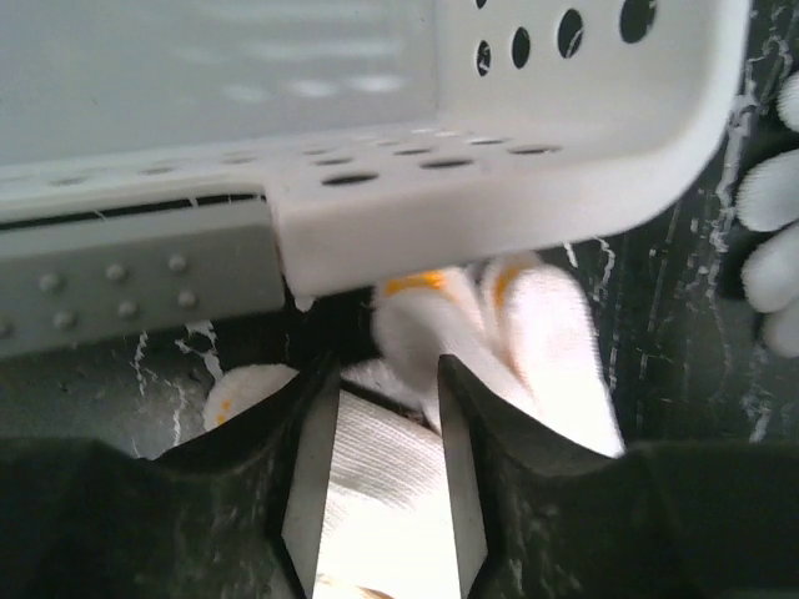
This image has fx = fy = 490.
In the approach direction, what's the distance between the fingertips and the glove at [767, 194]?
About 6.3 centimetres.

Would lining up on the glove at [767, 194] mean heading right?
Yep.

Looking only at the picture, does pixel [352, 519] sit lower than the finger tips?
Yep.

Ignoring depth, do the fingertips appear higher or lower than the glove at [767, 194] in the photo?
Lower.

